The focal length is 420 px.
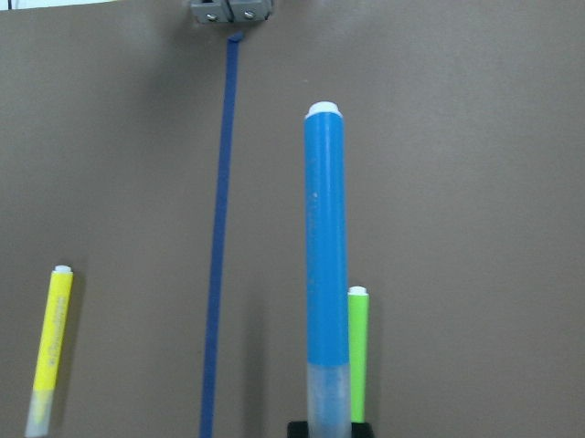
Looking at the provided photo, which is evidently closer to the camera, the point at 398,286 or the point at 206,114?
the point at 398,286

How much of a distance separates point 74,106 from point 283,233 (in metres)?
0.227

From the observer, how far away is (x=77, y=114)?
1.250ft

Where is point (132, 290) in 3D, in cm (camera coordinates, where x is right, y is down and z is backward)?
(-13.0, 6.0, -34.4)

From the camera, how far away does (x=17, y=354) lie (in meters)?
0.347

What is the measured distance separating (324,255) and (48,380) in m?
0.295

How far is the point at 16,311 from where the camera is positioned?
354 mm

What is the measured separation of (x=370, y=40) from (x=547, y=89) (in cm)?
14.5

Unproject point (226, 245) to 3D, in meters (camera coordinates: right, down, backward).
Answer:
(-0.054, 0.023, -0.341)

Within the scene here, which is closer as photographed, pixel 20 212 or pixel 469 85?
pixel 469 85

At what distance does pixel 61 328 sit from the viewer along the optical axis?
34.0 centimetres

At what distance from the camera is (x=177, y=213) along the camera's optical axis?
0.352 meters

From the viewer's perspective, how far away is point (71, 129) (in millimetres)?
379

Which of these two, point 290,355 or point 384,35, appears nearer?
point 290,355

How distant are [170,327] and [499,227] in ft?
0.870

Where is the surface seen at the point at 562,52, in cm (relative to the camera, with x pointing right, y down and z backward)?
(21.5, -13.1, -33.4)

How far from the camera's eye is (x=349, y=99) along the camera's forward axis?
35.0cm

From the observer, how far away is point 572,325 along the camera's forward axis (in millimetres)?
298

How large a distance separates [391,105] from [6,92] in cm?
35.5

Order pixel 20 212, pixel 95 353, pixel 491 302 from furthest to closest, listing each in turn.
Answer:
pixel 20 212 → pixel 95 353 → pixel 491 302

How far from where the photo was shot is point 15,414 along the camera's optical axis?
338mm

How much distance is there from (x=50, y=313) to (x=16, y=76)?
23.0cm

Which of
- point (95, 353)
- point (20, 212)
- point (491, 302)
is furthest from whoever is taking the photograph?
point (20, 212)
